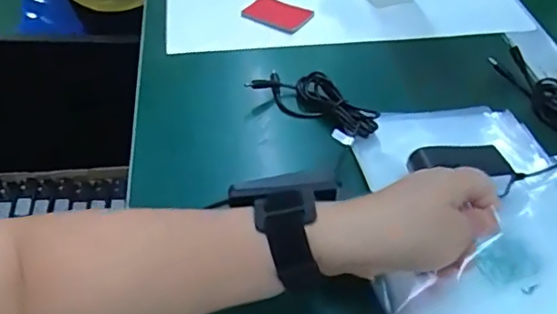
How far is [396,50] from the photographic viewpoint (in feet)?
1.958

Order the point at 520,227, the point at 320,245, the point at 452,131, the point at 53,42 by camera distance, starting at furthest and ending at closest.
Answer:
the point at 53,42, the point at 452,131, the point at 520,227, the point at 320,245

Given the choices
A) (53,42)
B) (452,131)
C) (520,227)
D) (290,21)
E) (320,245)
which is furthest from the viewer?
(53,42)

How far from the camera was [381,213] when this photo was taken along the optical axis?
0.299 metres

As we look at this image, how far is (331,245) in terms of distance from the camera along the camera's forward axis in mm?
289

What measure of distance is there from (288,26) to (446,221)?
376 millimetres

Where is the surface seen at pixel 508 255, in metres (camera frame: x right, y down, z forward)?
(0.161, 0.069, 0.371)

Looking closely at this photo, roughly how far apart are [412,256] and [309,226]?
0.061 meters

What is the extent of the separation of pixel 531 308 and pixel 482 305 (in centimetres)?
3.3

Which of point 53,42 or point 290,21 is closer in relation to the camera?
point 290,21

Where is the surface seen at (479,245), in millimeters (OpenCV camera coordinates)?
(127, 56, 334)

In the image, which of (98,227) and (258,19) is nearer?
(98,227)

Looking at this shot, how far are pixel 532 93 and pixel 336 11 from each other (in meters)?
0.239

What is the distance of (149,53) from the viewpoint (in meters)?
0.558

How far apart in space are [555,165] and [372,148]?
0.147 meters

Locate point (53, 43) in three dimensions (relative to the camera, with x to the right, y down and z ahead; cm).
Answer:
(-30.6, -15.4, 71.9)

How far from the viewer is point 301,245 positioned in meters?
0.289

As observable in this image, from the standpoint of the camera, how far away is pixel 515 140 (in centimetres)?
45.5

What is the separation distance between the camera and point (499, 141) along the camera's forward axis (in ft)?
1.513

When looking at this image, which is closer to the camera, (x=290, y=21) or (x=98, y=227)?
(x=98, y=227)

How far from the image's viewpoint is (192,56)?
56.3 centimetres

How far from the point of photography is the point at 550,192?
1.333ft

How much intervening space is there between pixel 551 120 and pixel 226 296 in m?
0.366
